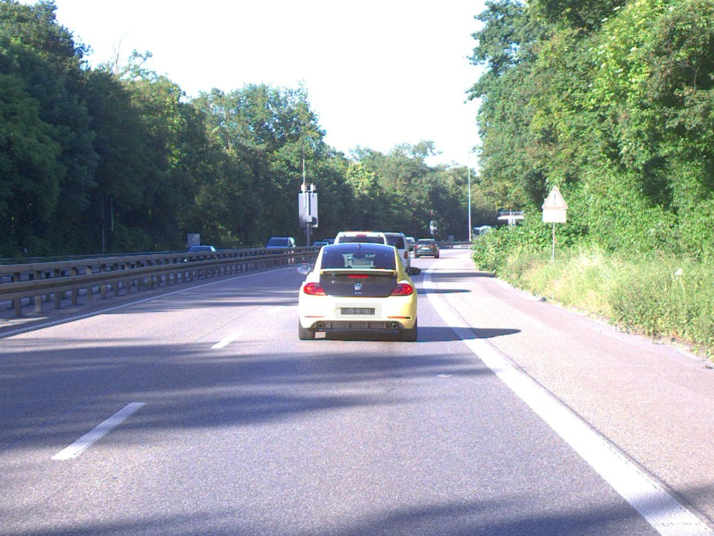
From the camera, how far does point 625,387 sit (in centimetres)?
1768

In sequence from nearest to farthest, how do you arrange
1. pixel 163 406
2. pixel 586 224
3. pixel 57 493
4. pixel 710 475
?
pixel 57 493 < pixel 710 475 < pixel 163 406 < pixel 586 224

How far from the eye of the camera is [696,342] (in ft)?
81.2

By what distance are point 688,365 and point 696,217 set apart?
26.2m

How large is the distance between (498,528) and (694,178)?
37.4 m

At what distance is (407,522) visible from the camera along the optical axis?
359 inches

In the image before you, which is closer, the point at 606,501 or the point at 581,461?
the point at 606,501

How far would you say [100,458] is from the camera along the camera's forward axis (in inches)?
456

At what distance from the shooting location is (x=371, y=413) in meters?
14.7

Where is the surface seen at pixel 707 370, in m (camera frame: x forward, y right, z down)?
(20.00, 4.15, 1.20)

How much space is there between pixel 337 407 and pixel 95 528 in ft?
21.3

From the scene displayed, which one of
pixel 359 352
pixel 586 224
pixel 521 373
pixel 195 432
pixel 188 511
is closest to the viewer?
pixel 188 511

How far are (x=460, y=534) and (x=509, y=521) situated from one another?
493mm

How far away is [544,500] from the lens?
9.88m

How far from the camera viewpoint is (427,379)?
1850 cm

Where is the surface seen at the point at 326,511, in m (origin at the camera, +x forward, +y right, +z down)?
(9.46, -0.17, 1.35)

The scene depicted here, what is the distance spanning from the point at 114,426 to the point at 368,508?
4.48m

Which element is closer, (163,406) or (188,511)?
(188,511)

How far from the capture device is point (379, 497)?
9.88 m

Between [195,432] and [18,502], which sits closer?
[18,502]

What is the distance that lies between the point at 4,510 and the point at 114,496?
2.65 feet

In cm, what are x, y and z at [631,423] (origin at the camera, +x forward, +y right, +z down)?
(1412, 229, 129)

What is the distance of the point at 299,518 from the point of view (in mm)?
9175
